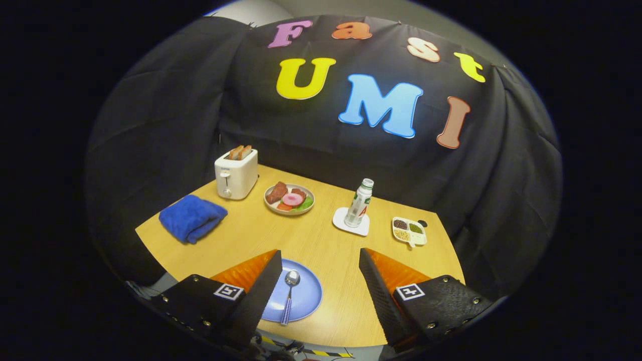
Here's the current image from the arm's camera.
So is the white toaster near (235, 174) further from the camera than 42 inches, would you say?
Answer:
No.
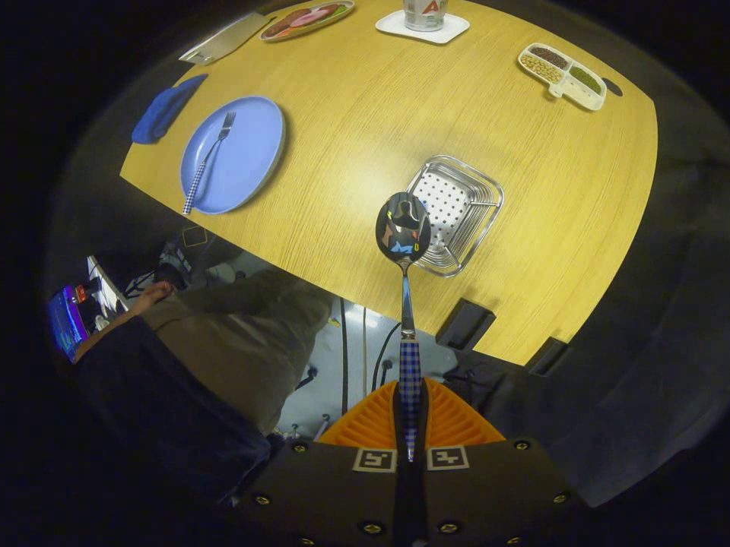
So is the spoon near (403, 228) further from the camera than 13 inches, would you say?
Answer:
No.
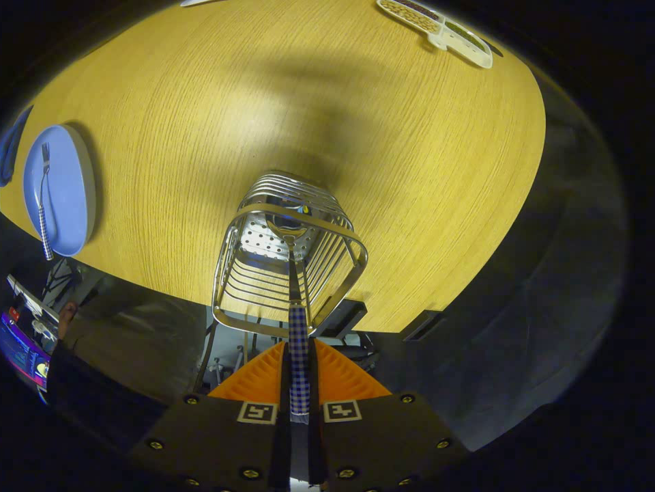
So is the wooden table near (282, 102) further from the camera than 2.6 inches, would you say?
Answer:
Yes.
